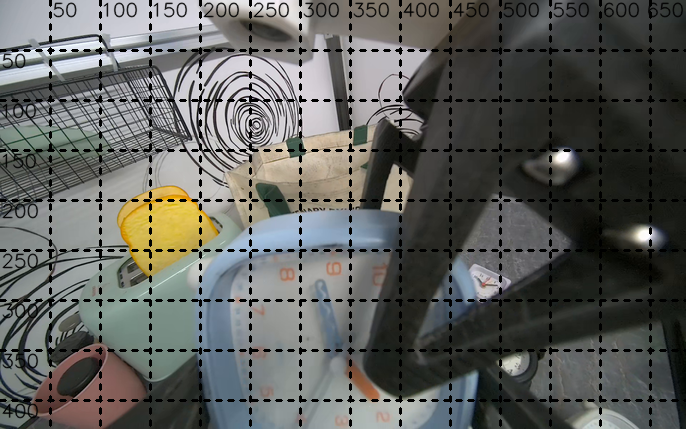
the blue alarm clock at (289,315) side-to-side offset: left by 0.7 in
